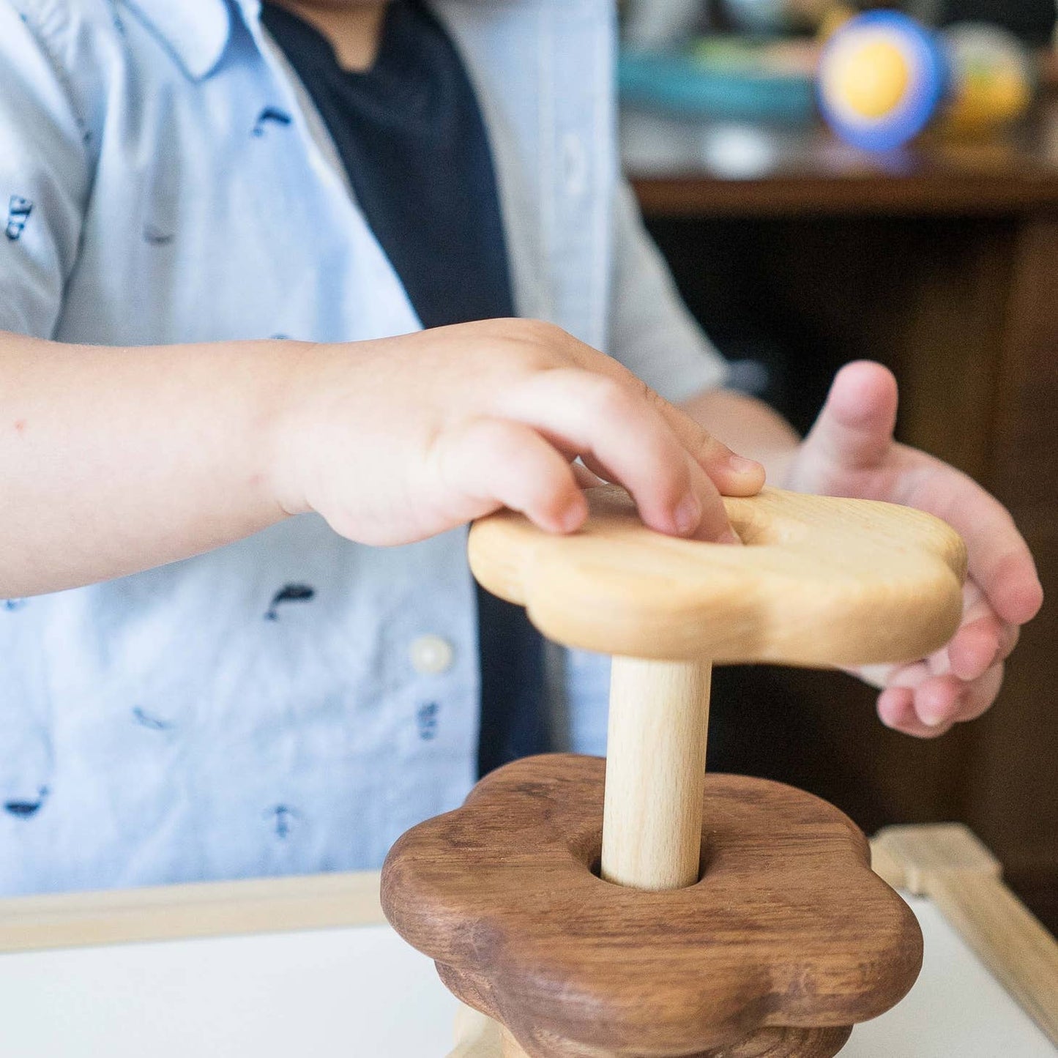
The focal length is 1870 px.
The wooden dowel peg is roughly 2 centimetres across.
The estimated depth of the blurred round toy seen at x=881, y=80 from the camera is 91 centimetres.
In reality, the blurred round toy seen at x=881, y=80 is 7 centimetres wide.
